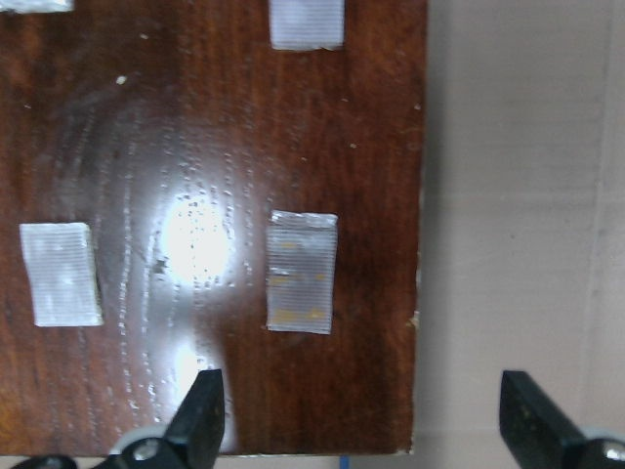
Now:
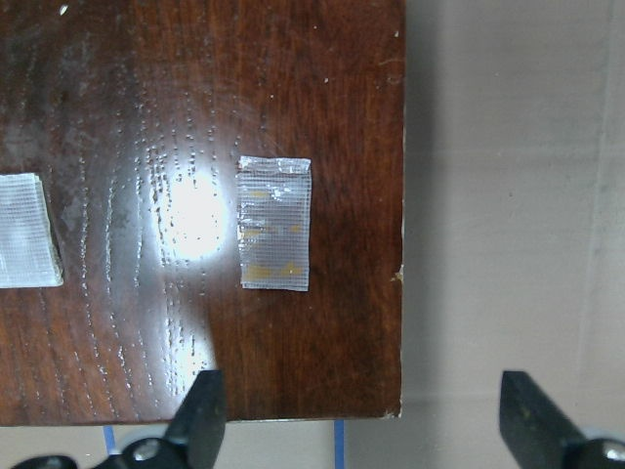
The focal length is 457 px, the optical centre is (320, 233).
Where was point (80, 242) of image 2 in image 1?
[121, 285]
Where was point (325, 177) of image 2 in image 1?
[349, 231]
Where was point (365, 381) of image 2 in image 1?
[380, 420]
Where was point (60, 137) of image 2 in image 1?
[109, 190]
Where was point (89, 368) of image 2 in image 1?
[121, 403]
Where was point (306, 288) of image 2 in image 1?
[327, 331]
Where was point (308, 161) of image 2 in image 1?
[334, 217]
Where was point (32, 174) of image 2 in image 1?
[82, 223]
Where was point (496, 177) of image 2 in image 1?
[499, 220]
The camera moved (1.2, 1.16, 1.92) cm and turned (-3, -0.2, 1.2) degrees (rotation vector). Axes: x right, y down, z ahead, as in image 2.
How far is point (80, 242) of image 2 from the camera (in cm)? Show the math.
Same point in image 1: (121, 285)
Lens distortion: small
Corrected for the turn = (121, 285) rotated by (3, 0.2, -1.2) degrees = (125, 265)
Parallax in x = 125 − 80 = 45 px
Pixels from centre = 125 − 320 = -195 px
Depth = (focal length × move right − pixels from centre × move ahead) ÷ parallax = (457 × 1.2 − (-195) × 1.92) ÷ 45 = (548.4 − (-374.4)) ÷ 45 = 922.8 ÷ 45 = 20.5 cm
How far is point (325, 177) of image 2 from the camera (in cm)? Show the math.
Same point in image 1: (349, 231)
Lens distortion: small
Corrected for the turn = (349, 231) rotated by (3, 0.2, -1.2) degrees = (350, 206)
Parallax in y = 206 − 177 = 29 px
Pixels from centre = 206 − 233 = -27 px
Depth = (focal length × move down − pixels from centre × move ahead) ÷ parallax = (457 × 1.16 − (-27) × 1.92) ÷ 29 = (530.12 − (-51.84)) ÷ 29 = 581.96 ÷ 29 = 20.1 cm
